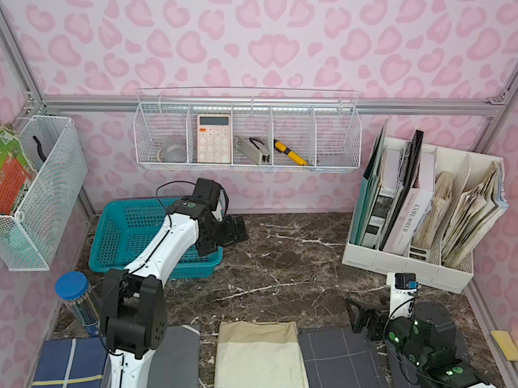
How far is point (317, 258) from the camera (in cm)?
111.5
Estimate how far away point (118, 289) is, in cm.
58.4
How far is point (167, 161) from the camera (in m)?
0.984
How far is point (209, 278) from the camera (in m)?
1.069
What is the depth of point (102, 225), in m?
1.062
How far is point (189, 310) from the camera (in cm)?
100.3
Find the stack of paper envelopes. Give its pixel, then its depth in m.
(470, 216), 0.937 m
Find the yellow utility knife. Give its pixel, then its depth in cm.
(297, 159), 99.0 cm
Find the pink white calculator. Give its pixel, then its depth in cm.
(213, 147), 96.8 cm
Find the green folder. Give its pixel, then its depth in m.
(369, 188), 0.894 m
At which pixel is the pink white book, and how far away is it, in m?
(402, 233), 1.010 m
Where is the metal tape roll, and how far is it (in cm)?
(176, 155), 98.7 cm
